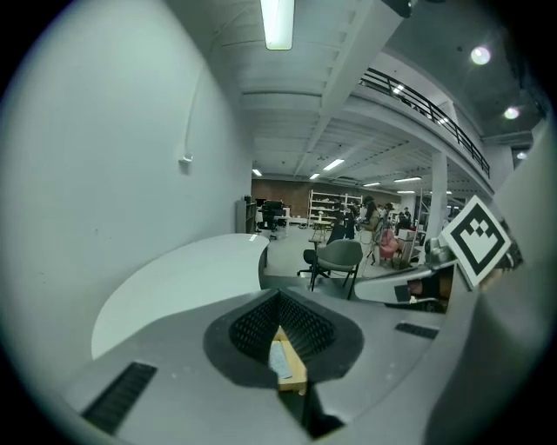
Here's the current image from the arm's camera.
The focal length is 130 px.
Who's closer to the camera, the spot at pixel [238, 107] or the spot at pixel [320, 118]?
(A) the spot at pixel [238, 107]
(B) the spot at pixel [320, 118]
A

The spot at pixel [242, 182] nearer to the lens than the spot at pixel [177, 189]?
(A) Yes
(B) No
B

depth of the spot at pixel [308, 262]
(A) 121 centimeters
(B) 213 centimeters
B

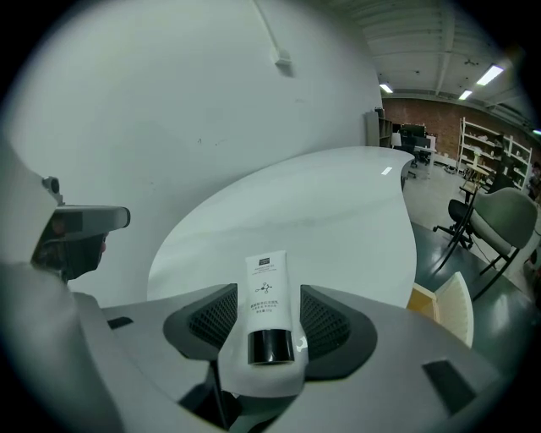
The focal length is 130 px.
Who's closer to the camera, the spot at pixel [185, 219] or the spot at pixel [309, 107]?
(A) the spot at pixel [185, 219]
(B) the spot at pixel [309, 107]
A

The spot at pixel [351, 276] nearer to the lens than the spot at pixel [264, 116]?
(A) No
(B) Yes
B

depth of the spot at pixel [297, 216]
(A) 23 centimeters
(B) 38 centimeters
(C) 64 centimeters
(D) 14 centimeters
A

